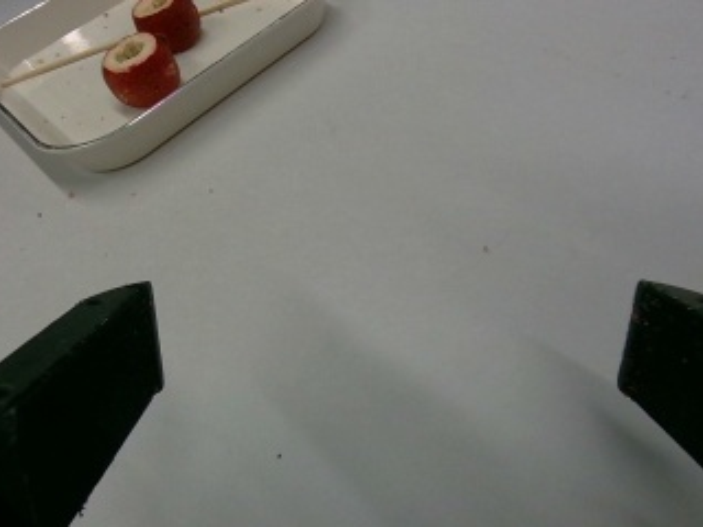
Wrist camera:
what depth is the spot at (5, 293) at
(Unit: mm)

161 mm

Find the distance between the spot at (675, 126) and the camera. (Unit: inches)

5.9 in

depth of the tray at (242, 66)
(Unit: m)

0.196 m

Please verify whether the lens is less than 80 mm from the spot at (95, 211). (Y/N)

N

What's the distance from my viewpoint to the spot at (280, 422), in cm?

11.8 cm

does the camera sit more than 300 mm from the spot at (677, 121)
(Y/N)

N

